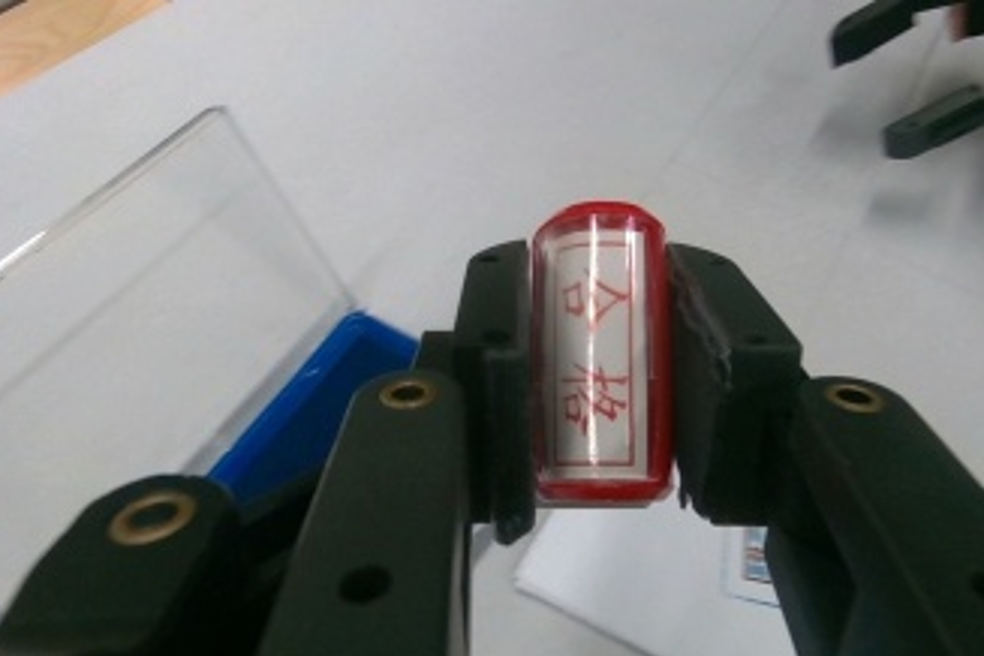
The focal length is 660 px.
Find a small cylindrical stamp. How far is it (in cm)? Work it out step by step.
Position in the image: (600, 305)
Opposite edges: (601, 203), (601, 504)
Size in the image = 504 − 203 = 301 px
Real size ≈ 4.8 cm
Depth = focal length × real size ÷ size in the image = 660 × 4.8 ÷ 301 = 10.5 cm
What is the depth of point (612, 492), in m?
0.100
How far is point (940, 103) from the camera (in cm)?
28.4
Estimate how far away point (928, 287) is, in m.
0.294
